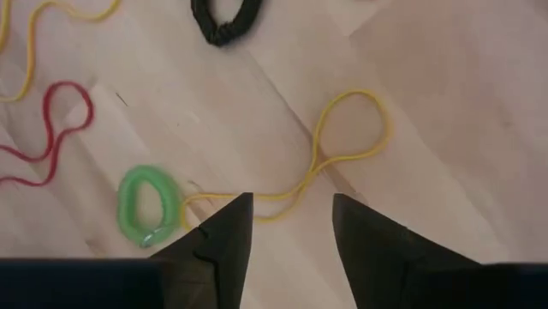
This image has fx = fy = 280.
Prompt: Pixel (134,154) or pixel (253,83): which one is nearer the camera? Reply in plain English.
Response: Pixel (253,83), it seems.

Prompt: depth of pixel (222,98)
Reply in plain English.
Response: 0.17 m.

Prompt: Check whether pixel (13,141) lies at a greater depth than pixel (384,245). Answer yes or no.
Response: Yes.

Prompt: From this vantage point, how far off is pixel (174,238)? Reply in plain English.
Response: I'd estimate 0.19 m.

